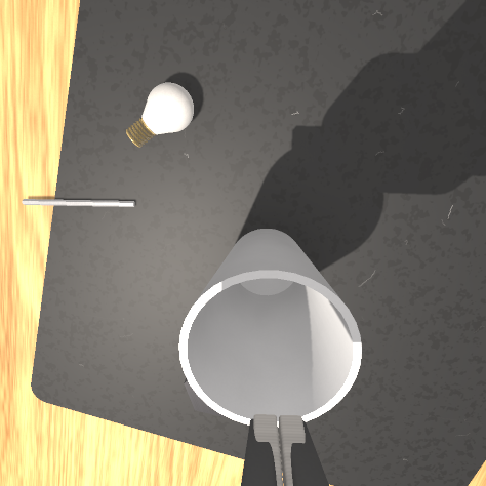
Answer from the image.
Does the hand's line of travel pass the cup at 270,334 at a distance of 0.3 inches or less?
No.
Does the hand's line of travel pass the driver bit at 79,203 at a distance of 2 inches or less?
No.
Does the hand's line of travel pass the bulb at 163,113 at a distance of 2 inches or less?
No.
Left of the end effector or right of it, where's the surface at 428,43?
Right, judging by the image.
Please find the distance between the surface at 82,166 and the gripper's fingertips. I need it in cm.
18.0 centimeters in a straight line.
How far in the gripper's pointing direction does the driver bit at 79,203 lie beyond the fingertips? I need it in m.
Around 0.123 meters to go.
